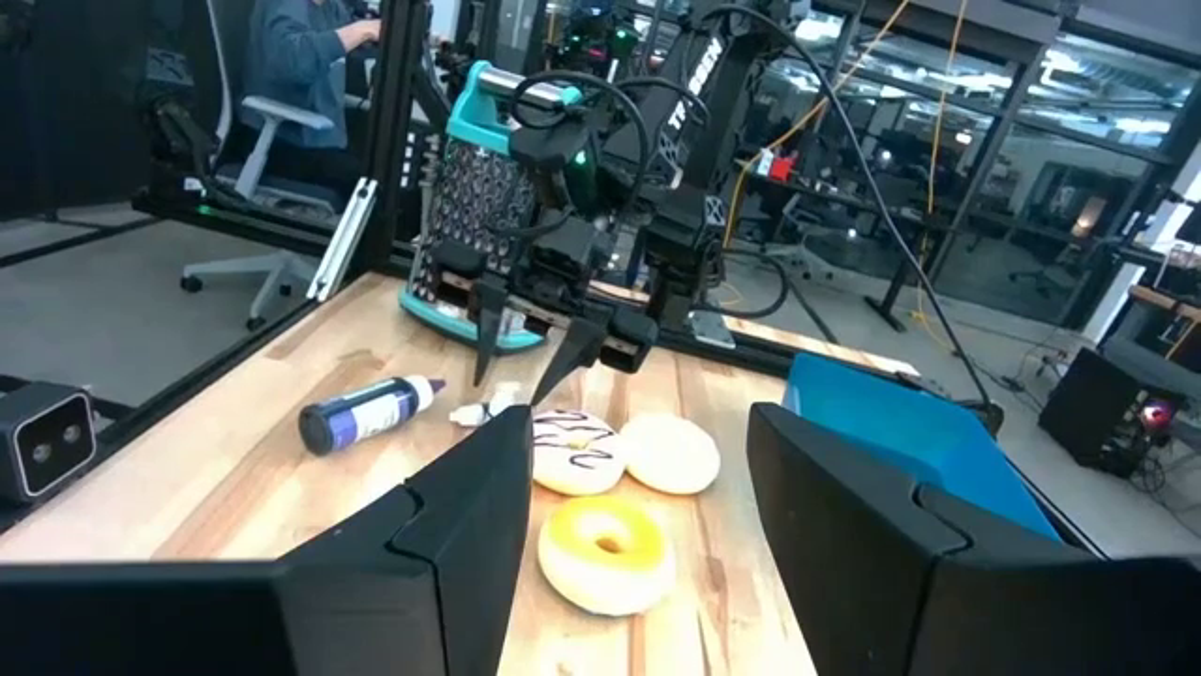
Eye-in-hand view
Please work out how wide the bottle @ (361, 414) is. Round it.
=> around 3 centimetres
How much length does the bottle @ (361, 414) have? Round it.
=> around 11 centimetres
